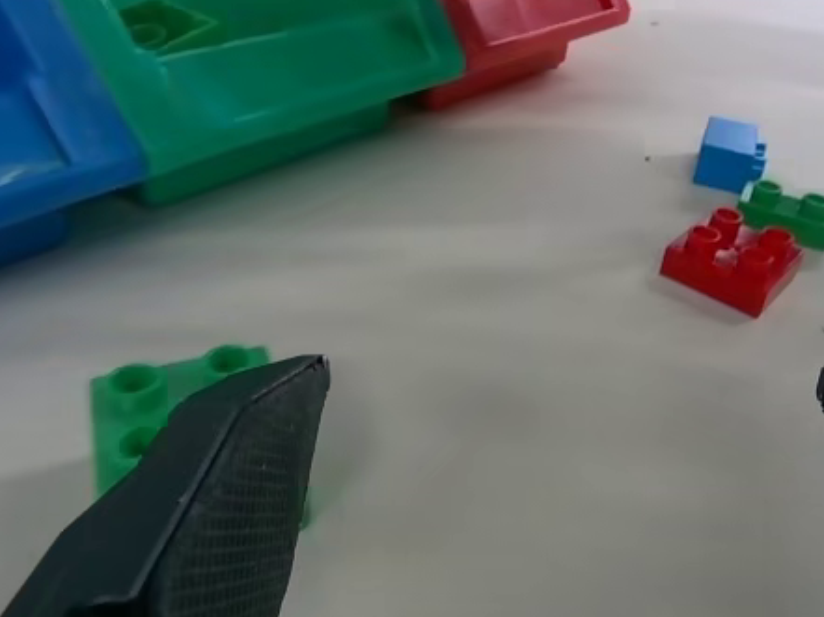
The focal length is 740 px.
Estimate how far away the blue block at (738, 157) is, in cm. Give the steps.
Real size ≈ 2.4 cm
Edges: (702, 149), (765, 163)
Size in pixels = √((765 − 702)² + (163 − 149)²) = 65 px
Distance from the camera = focal length × real size ÷ size in pixels = 740 × 2.4 ÷ 65 = 27.3 cm
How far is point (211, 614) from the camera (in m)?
0.065
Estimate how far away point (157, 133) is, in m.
0.178
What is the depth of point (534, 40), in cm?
29.1
